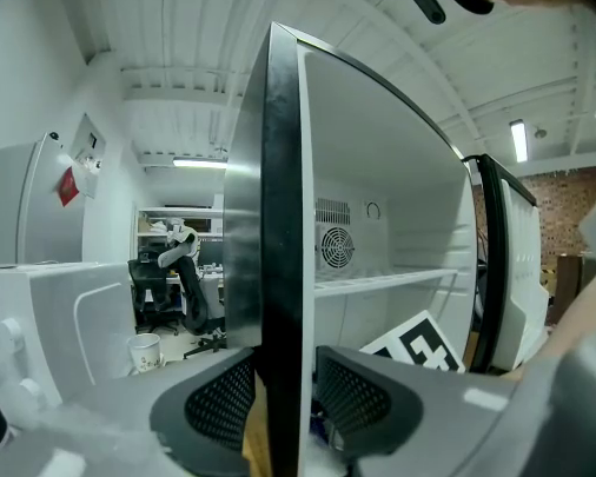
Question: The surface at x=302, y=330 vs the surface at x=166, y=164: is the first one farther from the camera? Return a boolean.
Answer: False

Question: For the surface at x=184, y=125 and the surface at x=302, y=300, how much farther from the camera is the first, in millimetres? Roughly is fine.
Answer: 2049 mm

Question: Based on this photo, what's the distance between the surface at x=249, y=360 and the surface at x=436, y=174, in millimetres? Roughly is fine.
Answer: 419 mm

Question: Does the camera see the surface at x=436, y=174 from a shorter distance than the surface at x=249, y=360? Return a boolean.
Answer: False

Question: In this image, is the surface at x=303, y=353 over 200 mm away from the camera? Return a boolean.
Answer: False

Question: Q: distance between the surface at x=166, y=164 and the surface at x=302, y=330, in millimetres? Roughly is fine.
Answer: 3910 mm

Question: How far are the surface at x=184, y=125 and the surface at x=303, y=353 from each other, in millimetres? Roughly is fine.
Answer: 3171 mm

